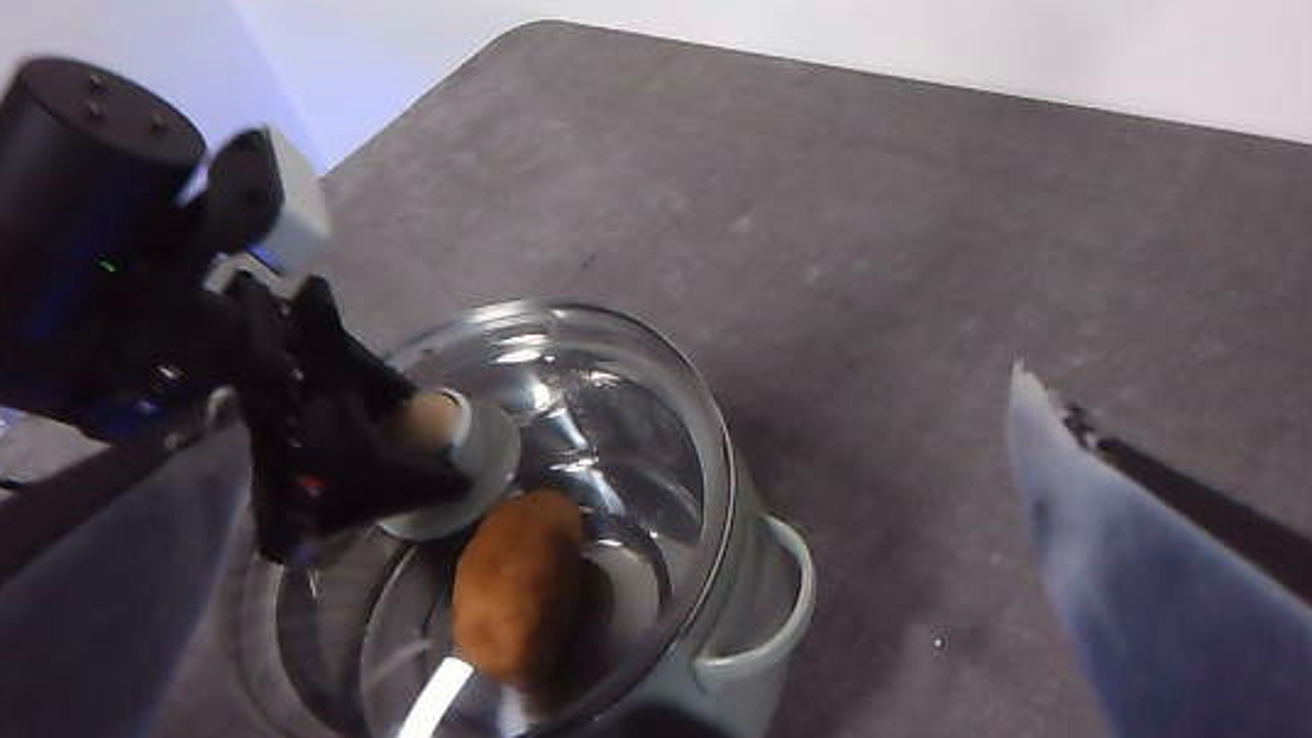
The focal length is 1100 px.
How long is the orange-brown potato at (516, 577) from one end to the other? Use mm. 86 mm
Before I do anything, I need to know how wide the orange-brown potato at (516, 577) is. Use mm. 57 mm
